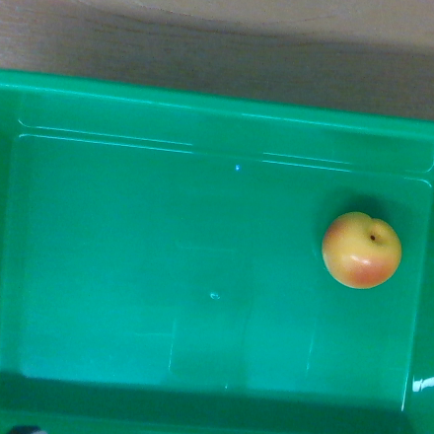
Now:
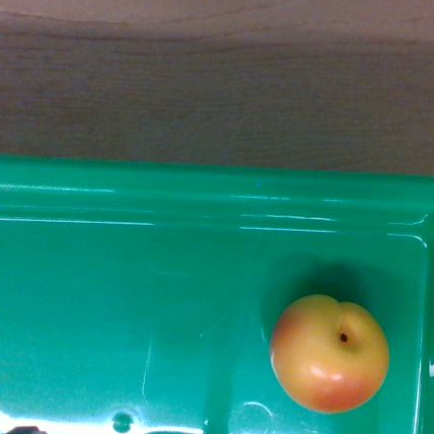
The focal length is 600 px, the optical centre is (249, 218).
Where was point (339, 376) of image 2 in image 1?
[369, 261]
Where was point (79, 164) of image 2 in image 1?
[238, 101]
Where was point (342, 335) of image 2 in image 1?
[372, 236]
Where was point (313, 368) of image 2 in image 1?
[351, 255]
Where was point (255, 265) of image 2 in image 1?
[313, 193]
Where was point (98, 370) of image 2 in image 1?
[202, 256]
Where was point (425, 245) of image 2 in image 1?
[430, 185]
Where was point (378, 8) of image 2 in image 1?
[409, 22]
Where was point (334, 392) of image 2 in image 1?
[364, 271]
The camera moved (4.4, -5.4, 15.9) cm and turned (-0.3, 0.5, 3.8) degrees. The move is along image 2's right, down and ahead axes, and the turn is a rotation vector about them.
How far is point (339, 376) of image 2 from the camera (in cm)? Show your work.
In image 1: (369, 261)
Lens distortion: small
With the camera's turn undone = (369, 261) rotated by (0.3, -0.5, -3.8) degrees = (366, 250)
Disparity in y = 250 - 376 = -126 px
Pixels from centre = 250 - 218 = 32 px
Depth = (focal length · move down - pixels from centre · move ahead) / disparity = (600 · (-5.4) - 32 · 15.9) / (-126) = (-3240 - 508.8) / (-126) = -3748.8 / (-126) = 29.8 cm
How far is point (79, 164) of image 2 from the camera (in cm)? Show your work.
In image 1: (238, 101)
Lens distortion: small
With the camera's turn undone = (238, 101) rotated by (0.3, -0.5, -3.8) degrees = (225, 99)
Disparity in x = 225 - 79 = 146 px
Pixels from centre = 225 - 249 = -24 px
Depth = (focal length · move right - pixels from centre · move ahead) / disparity = (600 · 4.4 - (-24) · 15.9) / 146 = (2640 - (-381.6)) / 146 = 3021.6 / 146 = 20.7 cm
